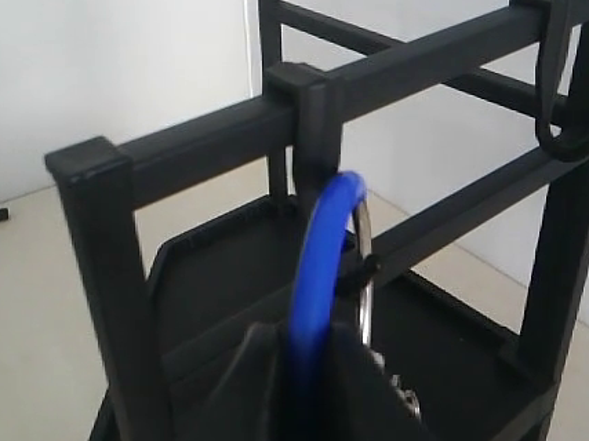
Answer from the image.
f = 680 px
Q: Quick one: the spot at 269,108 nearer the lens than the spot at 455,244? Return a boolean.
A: true
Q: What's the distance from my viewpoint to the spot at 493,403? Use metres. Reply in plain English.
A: Roughly 0.348 metres.
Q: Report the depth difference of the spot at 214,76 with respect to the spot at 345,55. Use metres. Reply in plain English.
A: Something like 0.185 metres.
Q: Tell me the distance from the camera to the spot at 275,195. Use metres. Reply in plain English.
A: It's roughly 0.509 metres from the lens.
